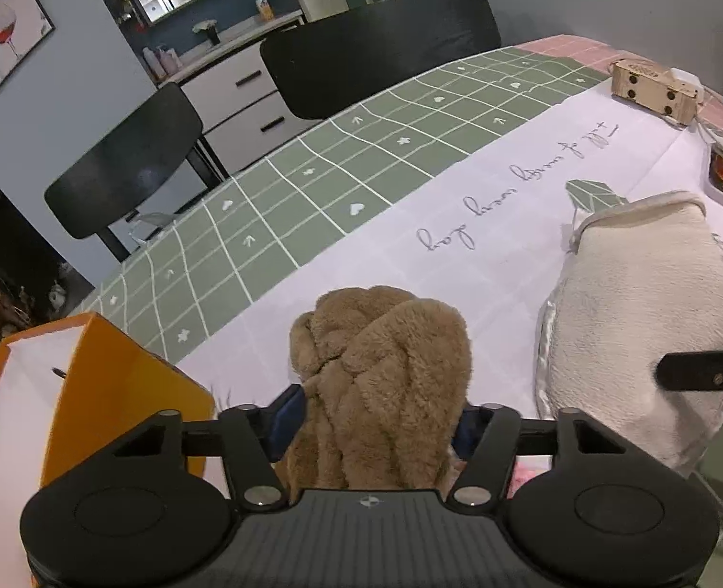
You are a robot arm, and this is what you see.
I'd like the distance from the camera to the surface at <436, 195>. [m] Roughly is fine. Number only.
0.29
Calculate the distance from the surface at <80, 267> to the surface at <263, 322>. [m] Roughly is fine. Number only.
1.93
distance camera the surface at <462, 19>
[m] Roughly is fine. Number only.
0.47
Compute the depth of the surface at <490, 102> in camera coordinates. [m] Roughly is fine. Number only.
0.36
